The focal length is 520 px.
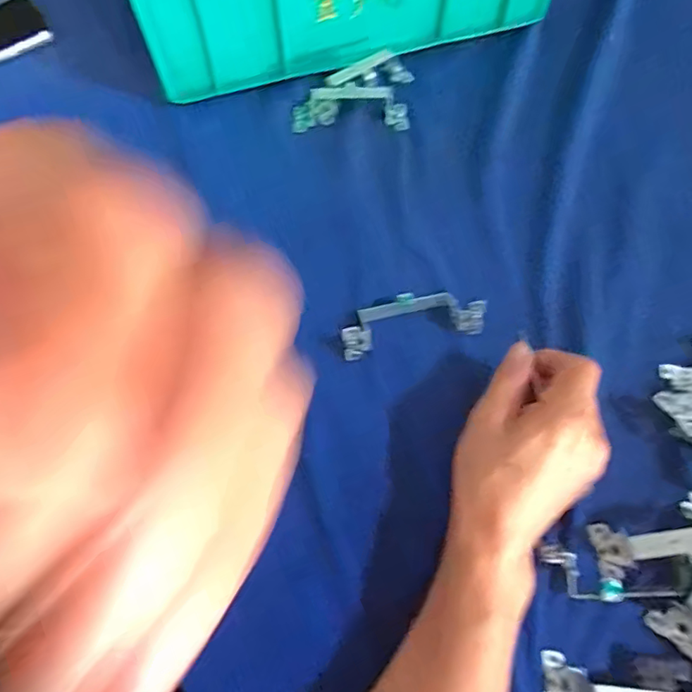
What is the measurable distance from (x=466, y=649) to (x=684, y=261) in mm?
352

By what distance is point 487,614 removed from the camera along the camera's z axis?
0.276 meters

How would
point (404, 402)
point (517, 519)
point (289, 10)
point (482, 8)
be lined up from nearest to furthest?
1. point (517, 519)
2. point (404, 402)
3. point (289, 10)
4. point (482, 8)

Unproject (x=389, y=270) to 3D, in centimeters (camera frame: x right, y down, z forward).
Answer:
(3.5, -6.1, 42.4)

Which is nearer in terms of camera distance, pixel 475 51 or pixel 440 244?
pixel 440 244

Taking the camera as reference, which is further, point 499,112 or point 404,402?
point 499,112

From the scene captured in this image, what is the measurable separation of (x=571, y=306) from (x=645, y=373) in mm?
72

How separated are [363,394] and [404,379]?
0.112 ft

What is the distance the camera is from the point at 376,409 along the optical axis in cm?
40.8

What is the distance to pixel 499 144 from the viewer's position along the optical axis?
0.487 m

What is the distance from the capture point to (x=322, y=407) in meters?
0.413

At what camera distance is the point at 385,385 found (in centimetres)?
41.1

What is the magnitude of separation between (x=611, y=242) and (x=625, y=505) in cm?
21.6

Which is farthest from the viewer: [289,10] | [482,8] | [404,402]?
[482,8]

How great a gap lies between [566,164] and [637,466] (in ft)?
0.898

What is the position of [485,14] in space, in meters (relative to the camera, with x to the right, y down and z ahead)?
(0.135, -0.322, 0.510)

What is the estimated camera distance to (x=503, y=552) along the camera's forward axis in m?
0.292

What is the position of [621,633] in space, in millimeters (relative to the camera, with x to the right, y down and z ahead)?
(170, 177, 324)

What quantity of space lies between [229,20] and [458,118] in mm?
223

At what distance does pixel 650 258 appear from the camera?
1.422ft

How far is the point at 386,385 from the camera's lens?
411 millimetres

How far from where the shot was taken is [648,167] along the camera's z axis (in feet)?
1.556

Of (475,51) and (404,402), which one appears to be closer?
(404,402)
